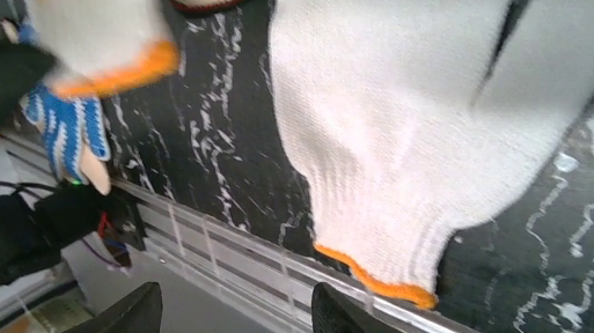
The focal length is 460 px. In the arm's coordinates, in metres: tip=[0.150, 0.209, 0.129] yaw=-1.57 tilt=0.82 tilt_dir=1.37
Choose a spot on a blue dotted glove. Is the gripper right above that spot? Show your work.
Blue dotted glove: at (70, 125)
Where the gripper would land: (411, 168)
Error right in the picture: about -0.351 m
Error up in the picture: about -0.108 m, after correcting for the viewing angle (in raw pixels, the point is above the landing spot)
Picture right, in the arm's axes = (cos(yaw), sin(yaw)) = (cos(-1.57), sin(-1.57)) = (0.001, -1.000)
Picture up, in the arm's axes = (-sin(yaw), cos(yaw)) = (1.000, 0.001)
Move = error right * picture right + error up * picture up = -0.351 * (0.001, -1.000) + (-0.108) * (1.000, 0.001) = (-0.108, 0.351) m
Target = tip + move = (0.150, 0.209) + (-0.108, 0.351) = (0.042, 0.560) m
Distance to move = sqrt((-0.108)^2 + 0.351^2) = 0.367 m
Lined up (within 0.02 m)? 0.367 >= 0.02, so no
